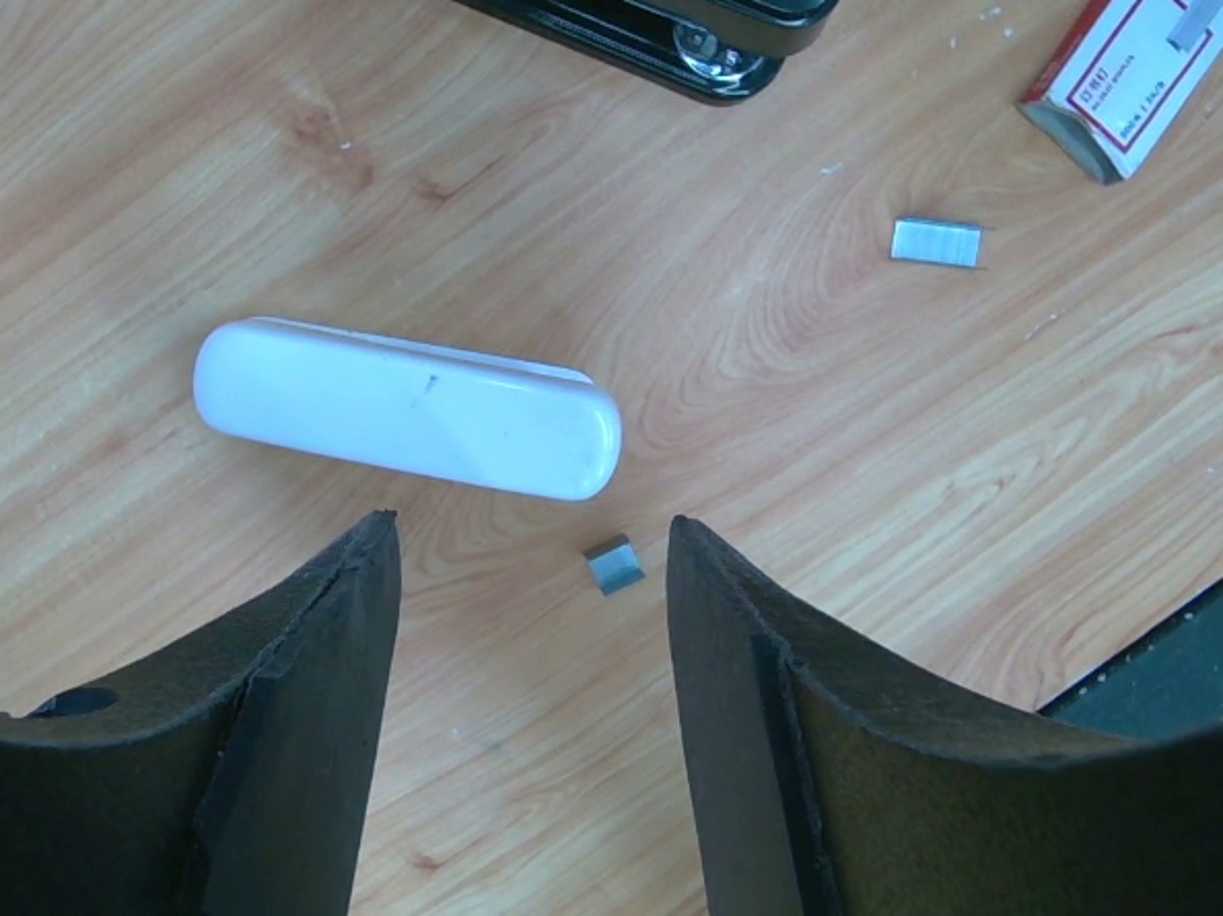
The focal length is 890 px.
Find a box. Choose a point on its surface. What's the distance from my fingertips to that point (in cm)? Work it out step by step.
Where the fingertips would meet: at (530, 534), depth ≈ 14.9 cm
Box: at (1168, 9), depth ≈ 25.8 cm
Forward = object depth − fingertip depth = 25.8 − 14.9 = 10.9 cm
Right of the fingertips ≈ 18.6 cm
Down from the fingertips ≈ -14.1 cm
Straight-line distance = √(forward² + right² + down²) = √(10.9² + 18.6² + (-14.1)²) = 25.8 cm
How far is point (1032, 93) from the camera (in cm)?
26.4
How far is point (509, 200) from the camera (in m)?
0.252
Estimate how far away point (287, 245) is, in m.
0.246
